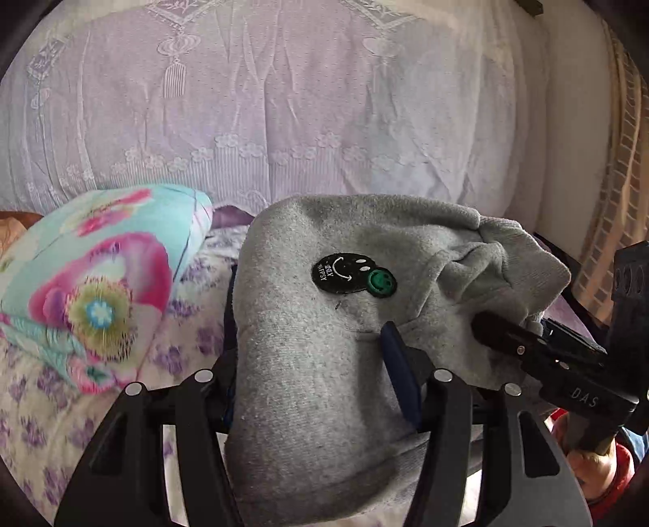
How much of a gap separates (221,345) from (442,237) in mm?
292

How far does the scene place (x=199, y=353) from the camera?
0.281m

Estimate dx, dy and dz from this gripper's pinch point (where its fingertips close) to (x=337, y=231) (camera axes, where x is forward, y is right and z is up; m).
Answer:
(0.012, 0.009, 0.054)

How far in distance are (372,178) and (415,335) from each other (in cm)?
46.0

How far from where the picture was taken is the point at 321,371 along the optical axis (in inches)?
3.29

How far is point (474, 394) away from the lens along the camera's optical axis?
64 millimetres

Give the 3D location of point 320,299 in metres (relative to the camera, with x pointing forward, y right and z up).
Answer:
(0.110, -0.001, -0.015)

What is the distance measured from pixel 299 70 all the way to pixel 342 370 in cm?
53.8

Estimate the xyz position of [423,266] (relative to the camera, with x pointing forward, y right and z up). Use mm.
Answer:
(124, 53, -1)

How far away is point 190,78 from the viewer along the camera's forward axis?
1.147ft

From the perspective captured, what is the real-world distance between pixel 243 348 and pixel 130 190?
0.524m

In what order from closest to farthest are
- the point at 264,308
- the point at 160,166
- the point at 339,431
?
the point at 339,431 < the point at 264,308 < the point at 160,166

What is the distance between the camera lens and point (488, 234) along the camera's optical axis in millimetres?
143

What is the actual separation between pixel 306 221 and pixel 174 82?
504 millimetres

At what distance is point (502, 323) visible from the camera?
0.114 m

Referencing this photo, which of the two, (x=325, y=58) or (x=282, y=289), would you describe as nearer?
(x=282, y=289)

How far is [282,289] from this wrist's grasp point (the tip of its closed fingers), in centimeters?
4.0

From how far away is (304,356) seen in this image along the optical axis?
8.5cm

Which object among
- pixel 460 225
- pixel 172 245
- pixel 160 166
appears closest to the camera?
pixel 460 225

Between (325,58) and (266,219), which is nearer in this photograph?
(266,219)

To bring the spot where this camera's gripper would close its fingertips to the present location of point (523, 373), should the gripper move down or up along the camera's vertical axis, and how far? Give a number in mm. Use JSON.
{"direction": "down", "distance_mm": 28}

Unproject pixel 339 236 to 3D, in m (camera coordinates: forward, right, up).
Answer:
(0.140, 0.010, 0.017)

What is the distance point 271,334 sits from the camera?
0.086 m

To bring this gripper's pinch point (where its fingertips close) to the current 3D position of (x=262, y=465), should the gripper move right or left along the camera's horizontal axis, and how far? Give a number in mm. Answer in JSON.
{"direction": "left", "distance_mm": 17}

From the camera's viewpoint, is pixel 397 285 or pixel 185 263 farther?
pixel 185 263

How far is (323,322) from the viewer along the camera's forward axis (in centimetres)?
10.2

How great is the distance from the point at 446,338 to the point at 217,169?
528 mm
